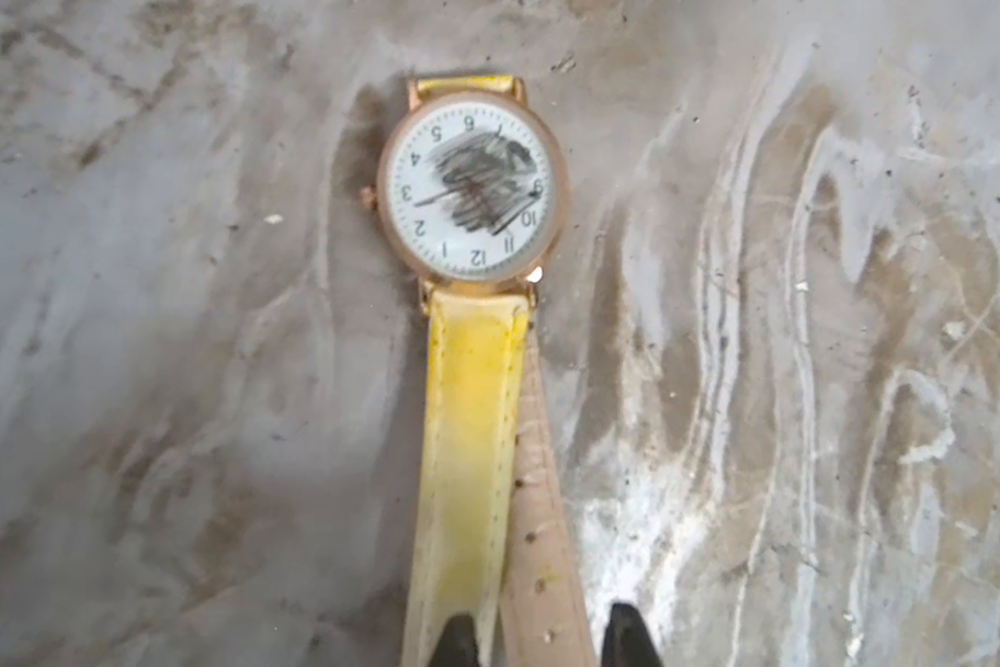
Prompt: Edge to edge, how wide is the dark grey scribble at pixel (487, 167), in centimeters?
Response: 1.5 centimeters

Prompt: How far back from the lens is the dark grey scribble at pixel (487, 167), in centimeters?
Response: 12.1 centimeters

